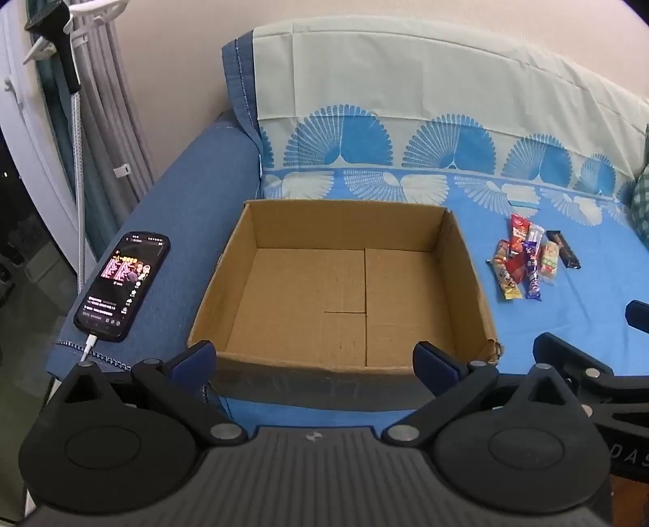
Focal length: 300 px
The dark bar at x=564, y=249 — depth in centimetres? Number only.
53.8
need distance pixel x=81, y=374 to the open brown cardboard box at x=466, y=264
Give it in centimetres. Number only.
43.1
What distance is the open brown cardboard box at x=466, y=264 from the camera at in centimetres? Number only.
38.9
Measure how far pixel x=529, y=333 and the dark bar at x=564, y=249 are from each other. Give it in centimetres. Number only.
29.0
So how far away from us is the lit phone at x=121, y=283 in this picture in centimetres? Number only.
30.8
For the log: distance between pixel x=321, y=288 and the lit phone at x=121, y=283 in centimetres? Number only.
30.1
What distance separates pixel x=529, y=333 from the camera in centimetres? Number only.
42.6
What's the distance to pixel x=325, y=238 from the camera position in centimetres? Number only.
53.3
